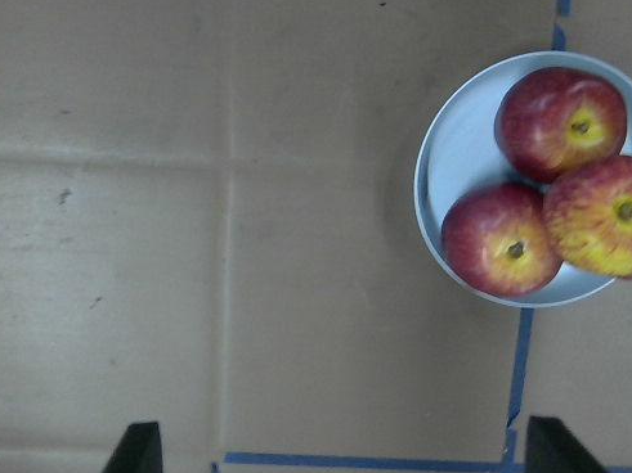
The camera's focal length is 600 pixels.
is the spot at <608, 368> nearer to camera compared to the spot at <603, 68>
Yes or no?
no
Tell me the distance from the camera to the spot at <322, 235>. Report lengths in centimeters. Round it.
45 cm
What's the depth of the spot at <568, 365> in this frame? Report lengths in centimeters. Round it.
48 cm
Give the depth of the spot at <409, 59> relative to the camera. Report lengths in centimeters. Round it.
42 cm
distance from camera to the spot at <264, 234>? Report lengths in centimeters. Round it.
44 cm
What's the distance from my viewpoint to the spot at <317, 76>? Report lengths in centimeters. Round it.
42 cm
